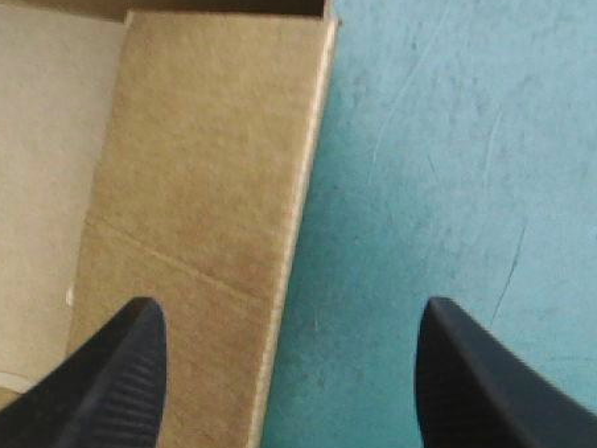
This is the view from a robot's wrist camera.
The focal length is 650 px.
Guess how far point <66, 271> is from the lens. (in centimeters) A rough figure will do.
The camera is 30 centimeters from point <66, 271>.
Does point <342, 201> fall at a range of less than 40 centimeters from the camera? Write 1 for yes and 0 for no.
1
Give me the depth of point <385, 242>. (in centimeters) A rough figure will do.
I'd estimate 29 centimeters.
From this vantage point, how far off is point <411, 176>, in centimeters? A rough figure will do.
Somewhere near 29 centimeters.
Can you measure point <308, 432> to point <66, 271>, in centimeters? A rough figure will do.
They're about 13 centimeters apart.
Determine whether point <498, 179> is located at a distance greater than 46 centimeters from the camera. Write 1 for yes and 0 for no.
0
